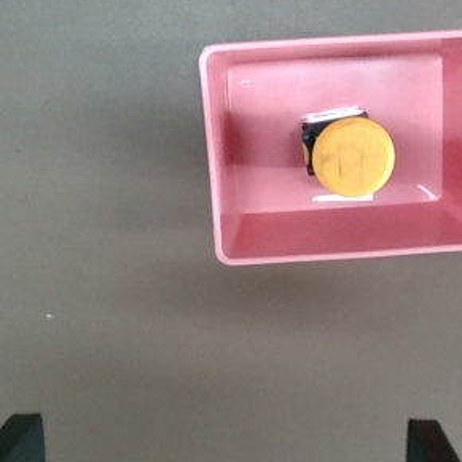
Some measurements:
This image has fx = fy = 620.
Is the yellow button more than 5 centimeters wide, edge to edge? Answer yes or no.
No.
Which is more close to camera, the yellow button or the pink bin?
The yellow button.
